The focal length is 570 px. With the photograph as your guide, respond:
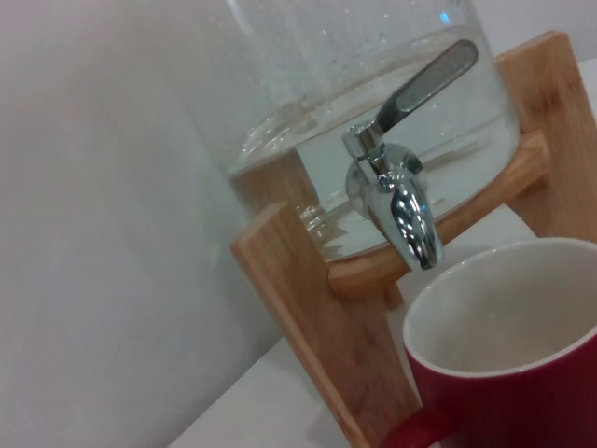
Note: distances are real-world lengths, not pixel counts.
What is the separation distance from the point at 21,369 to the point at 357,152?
25.6 cm

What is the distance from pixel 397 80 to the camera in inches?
9.01

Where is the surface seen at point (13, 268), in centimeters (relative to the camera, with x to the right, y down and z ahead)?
(-16.6, 2.5, 34.2)

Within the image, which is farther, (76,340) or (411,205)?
(76,340)

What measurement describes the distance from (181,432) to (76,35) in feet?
0.91

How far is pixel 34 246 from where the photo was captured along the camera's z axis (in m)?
0.35

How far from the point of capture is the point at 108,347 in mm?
376

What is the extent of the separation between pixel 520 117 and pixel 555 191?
1.79 inches

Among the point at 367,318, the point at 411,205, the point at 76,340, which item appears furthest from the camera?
the point at 76,340

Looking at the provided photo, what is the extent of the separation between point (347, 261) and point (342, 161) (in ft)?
0.15

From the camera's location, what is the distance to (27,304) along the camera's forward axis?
1.136 feet

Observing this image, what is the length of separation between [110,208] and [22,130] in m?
0.07

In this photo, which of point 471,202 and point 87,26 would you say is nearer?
point 471,202

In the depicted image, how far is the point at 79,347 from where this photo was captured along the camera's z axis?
36.4 cm

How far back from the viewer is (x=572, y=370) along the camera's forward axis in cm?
16.7

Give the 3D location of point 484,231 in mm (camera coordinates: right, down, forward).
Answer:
(146, 4, 434)

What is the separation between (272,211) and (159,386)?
0.695 ft

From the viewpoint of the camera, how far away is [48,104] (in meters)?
0.35

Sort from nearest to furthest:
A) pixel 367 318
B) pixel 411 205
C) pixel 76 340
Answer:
pixel 411 205
pixel 367 318
pixel 76 340

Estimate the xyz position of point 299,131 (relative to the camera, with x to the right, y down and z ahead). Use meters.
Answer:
(0.003, -0.042, 0.246)

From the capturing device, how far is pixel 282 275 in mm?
239

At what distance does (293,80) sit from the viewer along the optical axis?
247 mm

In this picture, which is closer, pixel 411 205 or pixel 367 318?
pixel 411 205
